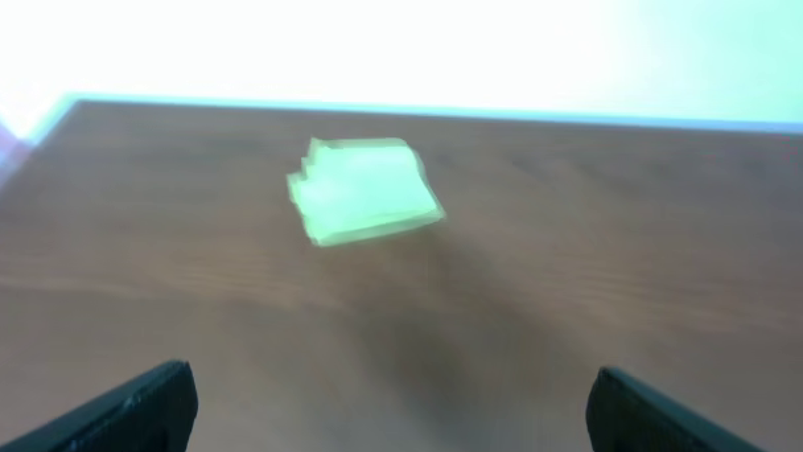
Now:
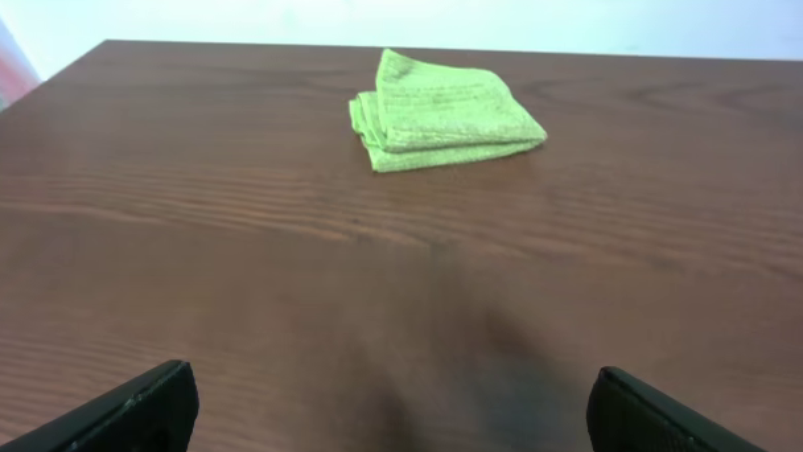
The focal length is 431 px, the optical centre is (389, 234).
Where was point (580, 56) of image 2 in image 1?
[483, 119]
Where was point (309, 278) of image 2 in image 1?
[271, 338]
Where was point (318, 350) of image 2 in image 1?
[279, 392]
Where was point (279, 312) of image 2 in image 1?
[251, 365]
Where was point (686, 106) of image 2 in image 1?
[553, 173]
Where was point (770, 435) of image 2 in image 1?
[544, 431]
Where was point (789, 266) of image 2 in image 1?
[587, 314]
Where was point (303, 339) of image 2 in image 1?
[269, 384]
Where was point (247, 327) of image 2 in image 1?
[231, 377]
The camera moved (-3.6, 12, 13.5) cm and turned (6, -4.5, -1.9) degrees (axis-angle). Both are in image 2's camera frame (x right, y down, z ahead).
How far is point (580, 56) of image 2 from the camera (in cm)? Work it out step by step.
Match in image 1: (483, 119)
Lens distortion: small
Without the rotation = (483, 119) rotated by (-6, 4.5, 1.9) degrees = (520, 168)
Parallax in y = 168 - 56 = 112 px
Pixels from centre = 168 - 234 = -66 px
Depth = (focal length × move down - pixels from centre × move ahead) / parallax = (431 × 12 - (-66) × 13.5) / 112 = (5172 - (-891)) / 112 = 6063 / 112 = 54.1 cm
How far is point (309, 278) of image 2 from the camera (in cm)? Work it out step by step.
Match in image 1: (271, 338)
Lens distortion: small
Without the rotation = (271, 338) rotated by (-6, 4.5, 1.9) degrees = (300, 381)
Parallax in y = 381 - 278 = 103 px
Pixels from centre = 381 - 234 = 147 px
Depth = (focal length × move down - pixels from centre × move ahead) / parallax = (431 × 12 - 147 × 13.5) / 103 = (5172 - 1984.5) / 103 = 3187.5 / 103 = 30.9 cm
